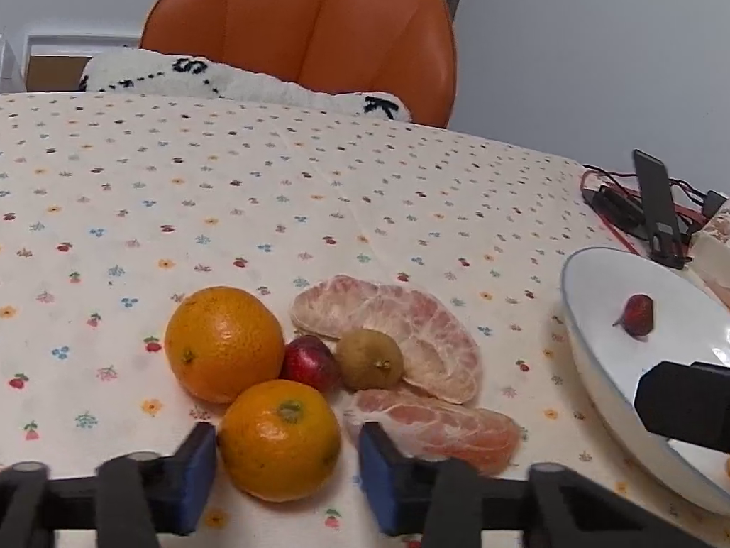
### A shout from the camera bounces off each object. Which of the small red fruit at 636,319 or the orange fruit at 223,342 sends its echo back quicker?
the orange fruit

### If I tell someone standing where the camera is to look left of the brown-green fruit at 368,355 to find the small red fruit at 636,319, is that correct advice?
no

### Trimming the picture from its left side, which would disappear sooner: the orange fruit at 223,342 or the brown-green fruit at 368,355?
the orange fruit

### With the camera looking straight north, which compass direction, west or east, leads from the small red fruit at 636,319 toward the orange fruit at 223,342?
west

